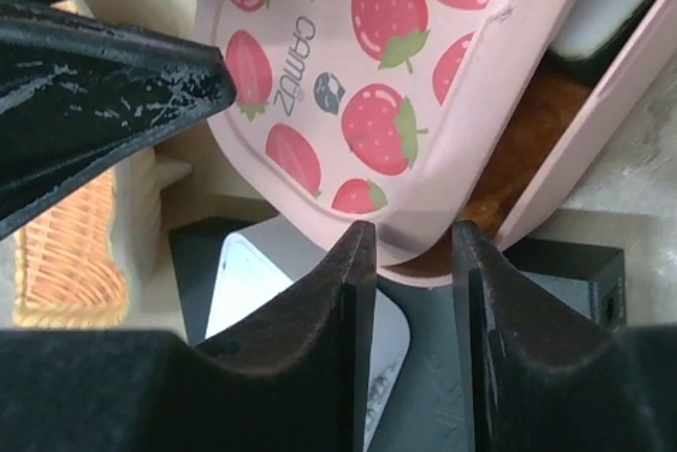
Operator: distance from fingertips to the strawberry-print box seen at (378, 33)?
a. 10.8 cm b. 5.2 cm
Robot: b. 5.2 cm
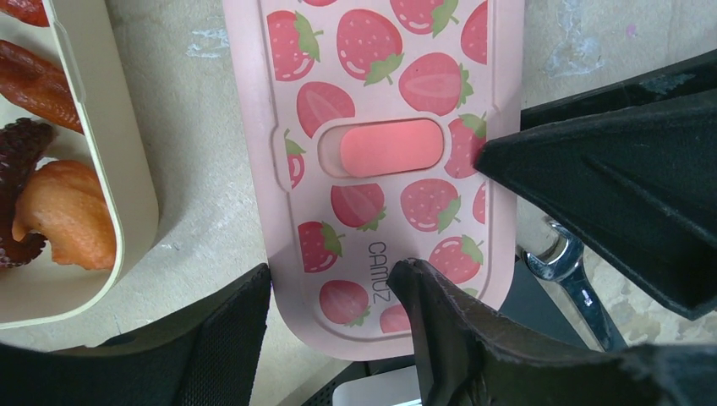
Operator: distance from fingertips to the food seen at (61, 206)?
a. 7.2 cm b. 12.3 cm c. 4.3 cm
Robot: b. 12.3 cm
